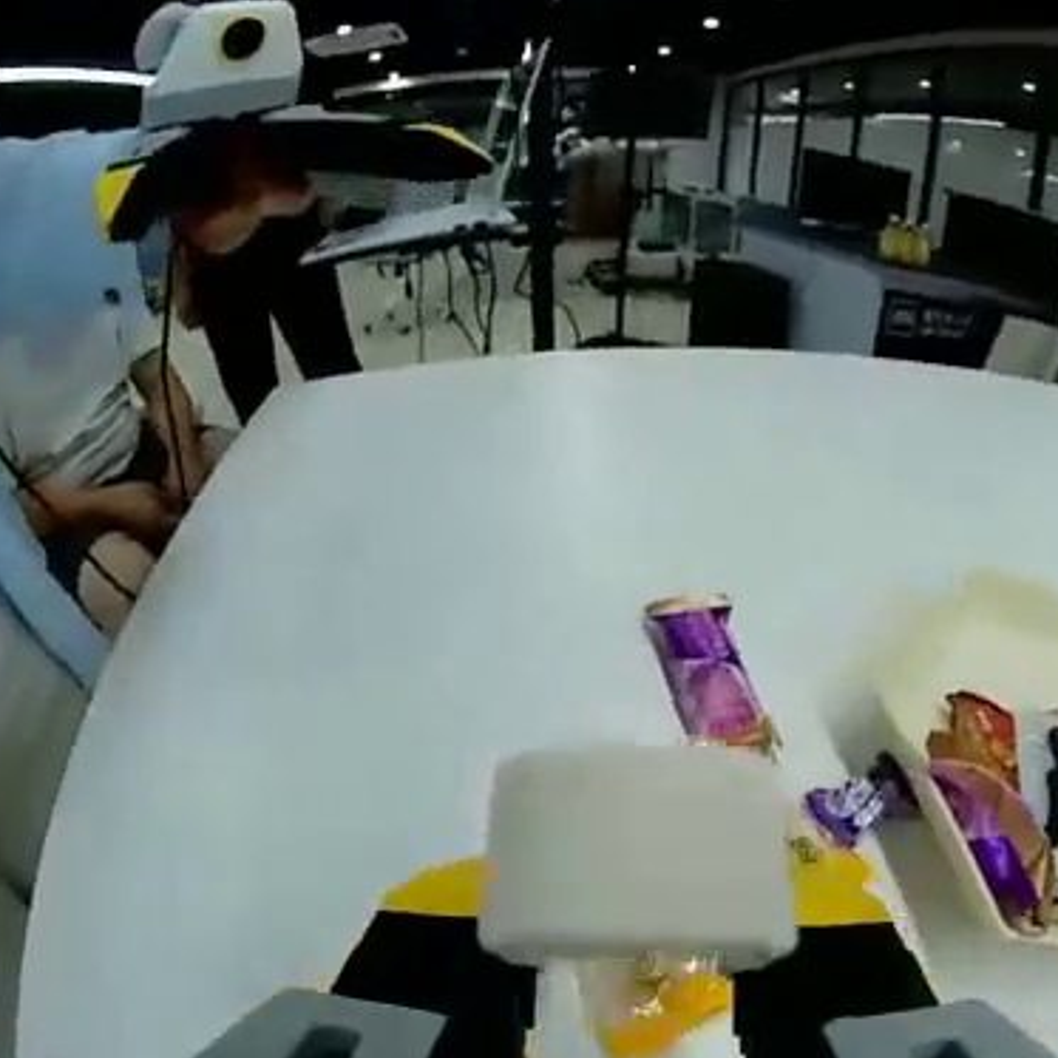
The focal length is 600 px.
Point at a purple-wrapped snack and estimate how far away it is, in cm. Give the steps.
Pixel: (713, 693)
Edges: (670, 694), (743, 668)
Apparent size = sqrt((743 - 670)^2 + (694 - 668)^2) = 77 px
Actual size ≈ 3.1 cm
Depth = focal length * actual size / apparent size = 600 * 3.1 / 77 = 24.2 cm
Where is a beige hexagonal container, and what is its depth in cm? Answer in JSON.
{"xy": [1002, 636], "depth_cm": 27.1}
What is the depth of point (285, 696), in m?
0.233
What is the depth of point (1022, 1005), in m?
0.136
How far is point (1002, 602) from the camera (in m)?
0.271
